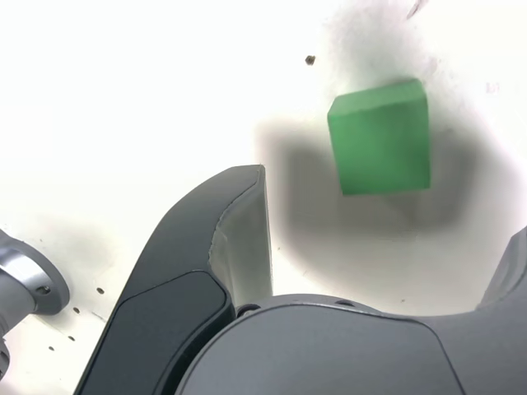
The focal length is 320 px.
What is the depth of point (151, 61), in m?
0.195
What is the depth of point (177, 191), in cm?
23.8
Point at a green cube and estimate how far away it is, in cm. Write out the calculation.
Position in the image: (380, 136)
Endpoints: (331, 143), (429, 132)
Span in pixels = sqrt((429 - 331)**2 + (143 - 132)**2) = 99 px
Actual span ~ 3.9 cm
Depth = focal length * actual span / span in pixels = 320 * 3.9 / 99 = 12.6 cm
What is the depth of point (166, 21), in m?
0.180
